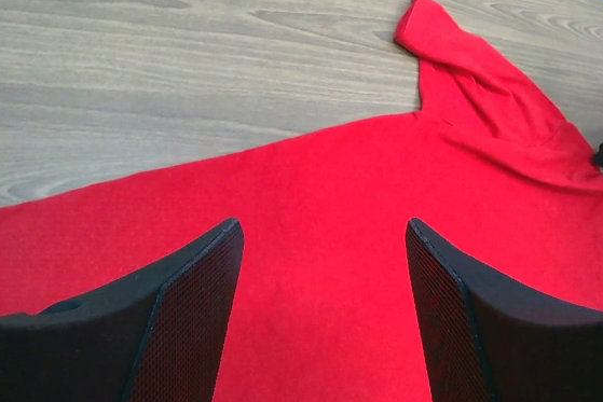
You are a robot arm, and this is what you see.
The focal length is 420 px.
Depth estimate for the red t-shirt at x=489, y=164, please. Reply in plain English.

Measured from the camera, the red t-shirt at x=489, y=164 is 420 millimetres away.

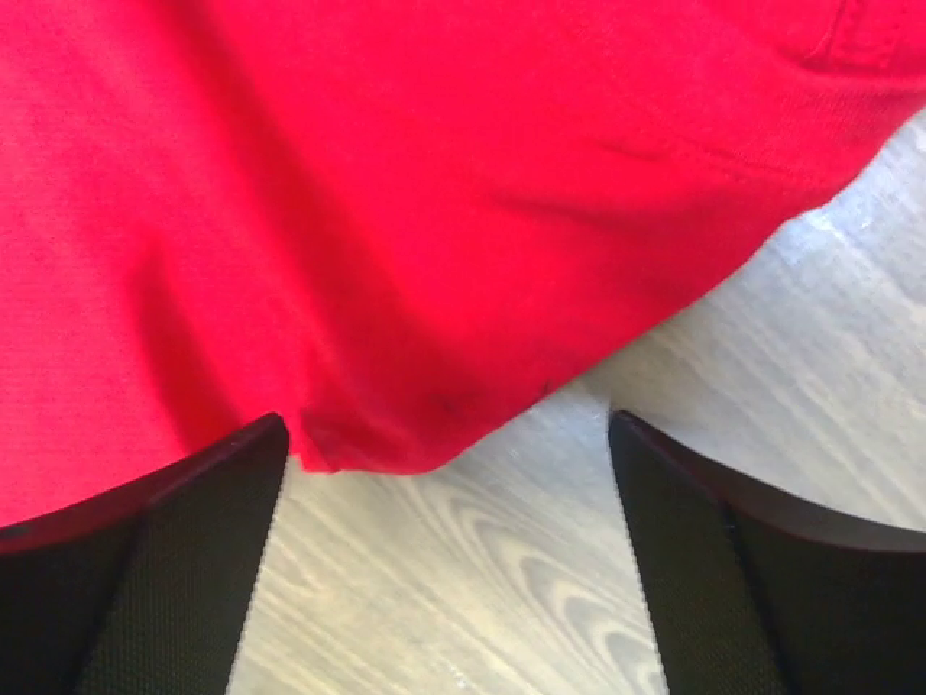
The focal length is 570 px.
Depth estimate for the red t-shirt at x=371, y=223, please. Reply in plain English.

Measured from the camera, the red t-shirt at x=371, y=223 is 137 millimetres away.

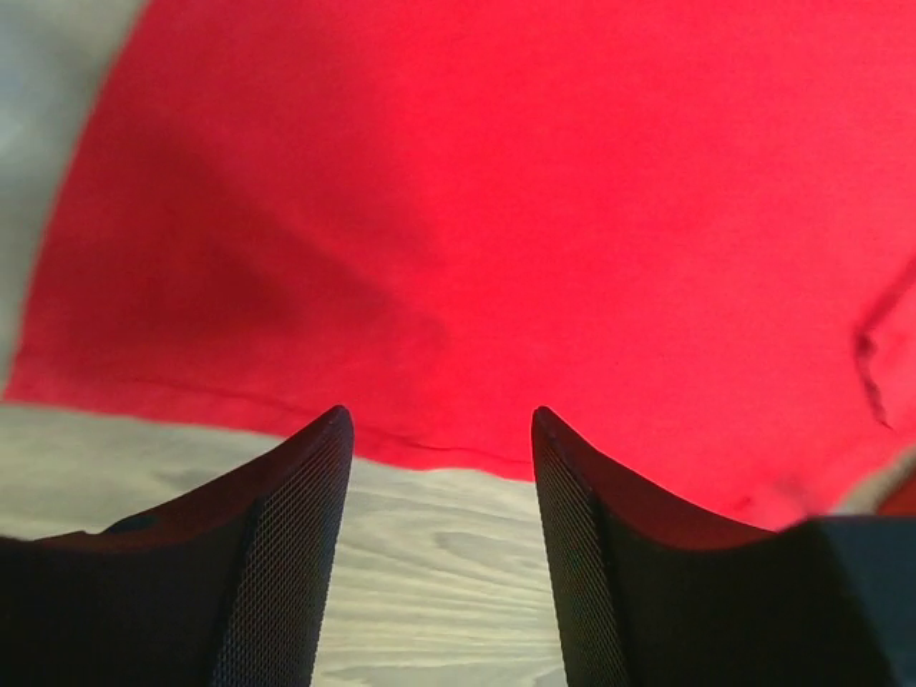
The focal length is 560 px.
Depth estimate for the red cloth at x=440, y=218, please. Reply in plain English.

Measured from the camera, the red cloth at x=440, y=218 is 167 millimetres away.

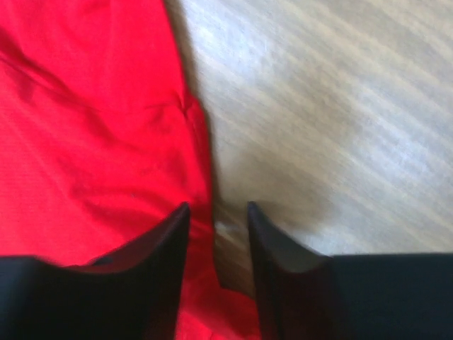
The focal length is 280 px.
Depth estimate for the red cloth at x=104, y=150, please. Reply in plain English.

Measured from the camera, the red cloth at x=104, y=150 is 156 millimetres away.

